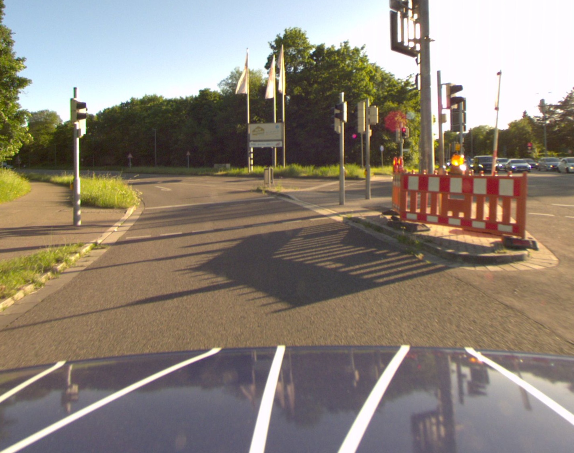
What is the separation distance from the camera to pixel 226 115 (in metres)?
56.7

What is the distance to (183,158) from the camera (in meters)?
70.0

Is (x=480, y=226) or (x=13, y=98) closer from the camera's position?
(x=480, y=226)

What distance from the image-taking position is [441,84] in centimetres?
823

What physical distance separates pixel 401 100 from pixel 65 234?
4851 centimetres

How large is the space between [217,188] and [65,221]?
10896 millimetres

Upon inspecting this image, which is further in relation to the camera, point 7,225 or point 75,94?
point 7,225

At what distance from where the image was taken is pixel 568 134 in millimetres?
66247

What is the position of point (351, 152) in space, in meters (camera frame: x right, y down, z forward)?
(9.09, -10.58, 50.86)

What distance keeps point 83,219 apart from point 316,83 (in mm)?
54085

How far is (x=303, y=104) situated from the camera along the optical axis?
52023mm

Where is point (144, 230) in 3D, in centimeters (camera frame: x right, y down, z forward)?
(-367, 5, 957)

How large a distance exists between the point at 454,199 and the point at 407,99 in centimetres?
4815

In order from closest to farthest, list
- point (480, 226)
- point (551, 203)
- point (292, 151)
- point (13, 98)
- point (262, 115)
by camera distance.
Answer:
point (480, 226) → point (551, 203) → point (13, 98) → point (292, 151) → point (262, 115)

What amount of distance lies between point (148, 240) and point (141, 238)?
1.39ft

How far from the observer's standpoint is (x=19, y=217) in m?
11.4

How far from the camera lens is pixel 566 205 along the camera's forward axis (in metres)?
11.6

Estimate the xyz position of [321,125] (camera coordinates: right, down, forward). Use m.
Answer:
(4.57, -13.49, 47.18)

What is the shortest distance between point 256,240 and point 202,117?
7343cm

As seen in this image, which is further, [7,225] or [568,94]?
[568,94]

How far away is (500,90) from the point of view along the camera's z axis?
6.26m

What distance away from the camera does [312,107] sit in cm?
5084

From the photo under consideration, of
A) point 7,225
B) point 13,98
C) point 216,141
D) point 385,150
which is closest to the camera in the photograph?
point 7,225
